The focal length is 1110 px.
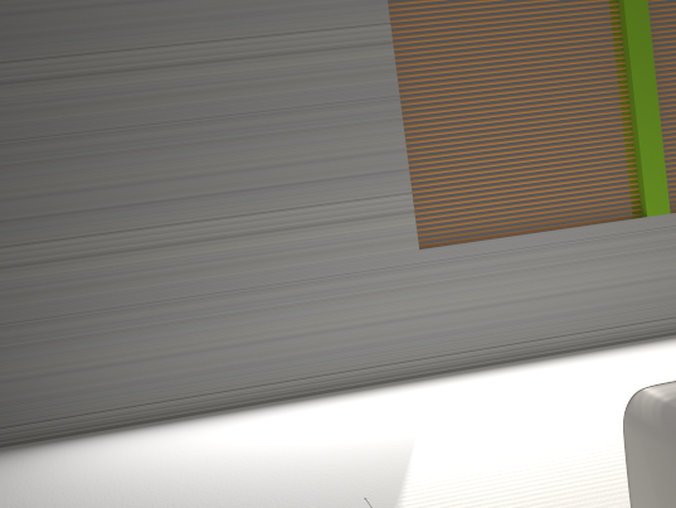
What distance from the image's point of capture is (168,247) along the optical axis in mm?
5618

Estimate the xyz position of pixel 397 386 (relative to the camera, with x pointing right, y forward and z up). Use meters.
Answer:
(0.30, 5.68, -0.67)

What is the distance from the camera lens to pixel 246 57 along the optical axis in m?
5.60

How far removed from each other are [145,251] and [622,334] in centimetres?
255

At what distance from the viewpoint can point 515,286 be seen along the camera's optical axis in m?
5.84

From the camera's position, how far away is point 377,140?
225 inches

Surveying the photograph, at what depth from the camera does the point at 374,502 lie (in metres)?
3.81

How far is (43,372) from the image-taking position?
5.59 meters

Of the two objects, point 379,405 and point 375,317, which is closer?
point 379,405

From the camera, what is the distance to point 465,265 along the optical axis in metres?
5.80

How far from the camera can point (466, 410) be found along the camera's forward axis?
494cm

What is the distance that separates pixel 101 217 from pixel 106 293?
1.22ft

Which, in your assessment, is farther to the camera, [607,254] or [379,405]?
[607,254]

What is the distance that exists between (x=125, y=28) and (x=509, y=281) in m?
2.32

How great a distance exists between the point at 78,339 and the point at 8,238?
588 millimetres

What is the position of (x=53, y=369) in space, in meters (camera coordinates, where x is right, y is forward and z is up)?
(-1.38, 5.59, -0.57)

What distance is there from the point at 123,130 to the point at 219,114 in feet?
1.53

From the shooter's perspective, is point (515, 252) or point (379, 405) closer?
point (379, 405)

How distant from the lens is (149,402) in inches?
223

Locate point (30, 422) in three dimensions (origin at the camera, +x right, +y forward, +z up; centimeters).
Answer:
(-149, 560, -82)

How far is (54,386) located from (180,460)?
43.1 inches
